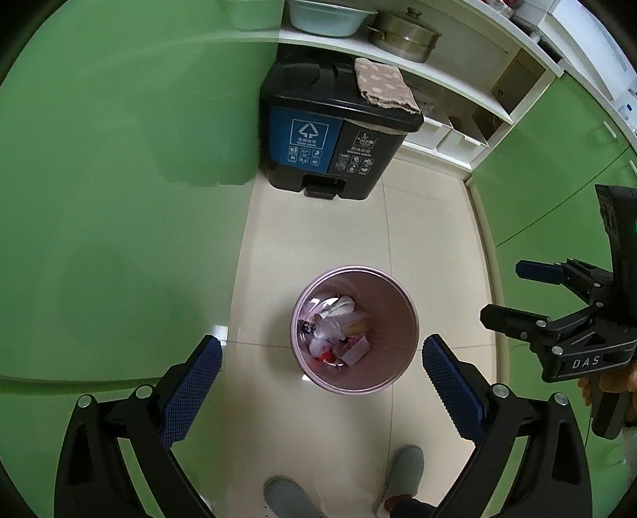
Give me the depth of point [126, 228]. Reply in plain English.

The depth of point [126, 228] is 0.133 m.

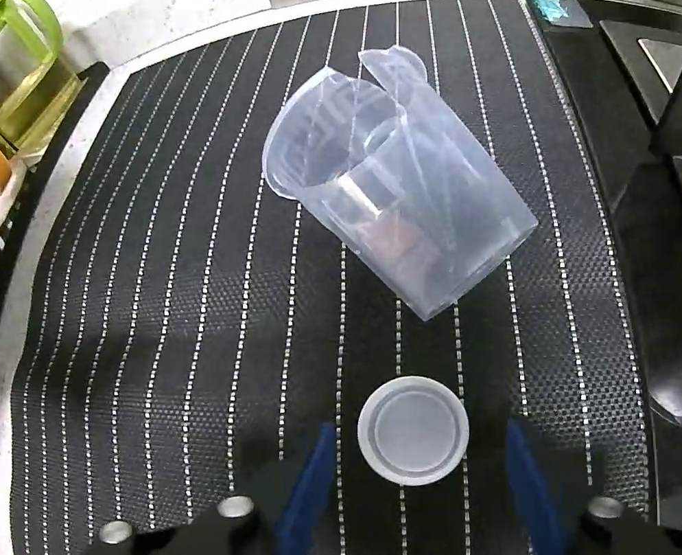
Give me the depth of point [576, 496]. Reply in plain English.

The depth of point [576, 496] is 0.071 m.

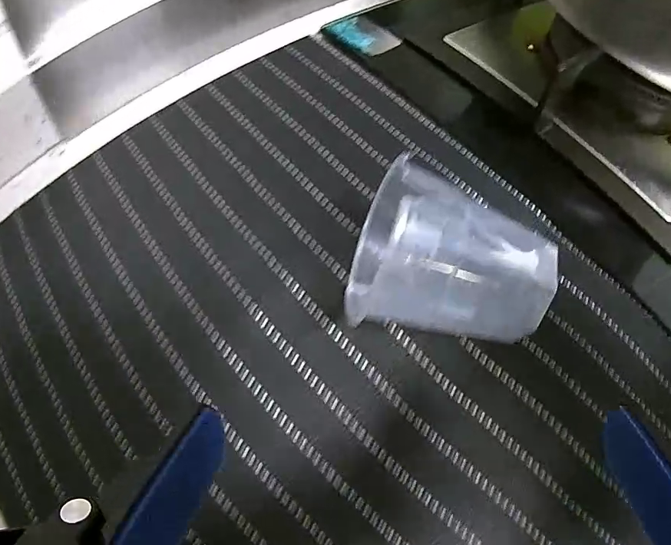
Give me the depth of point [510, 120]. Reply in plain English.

The depth of point [510, 120] is 0.255 m.

